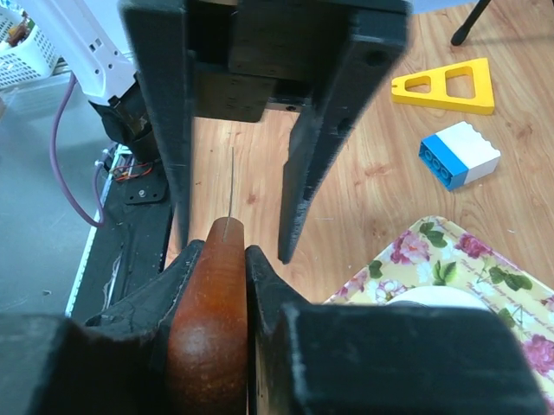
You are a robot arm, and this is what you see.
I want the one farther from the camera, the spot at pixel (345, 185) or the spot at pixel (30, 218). spot at pixel (30, 218)
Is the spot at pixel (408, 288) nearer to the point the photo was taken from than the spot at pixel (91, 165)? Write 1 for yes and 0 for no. 1
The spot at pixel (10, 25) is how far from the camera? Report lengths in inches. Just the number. 36.6
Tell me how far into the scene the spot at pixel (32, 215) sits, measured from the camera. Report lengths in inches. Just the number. 22.9
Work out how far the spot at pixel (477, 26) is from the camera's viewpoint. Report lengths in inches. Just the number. 23.9
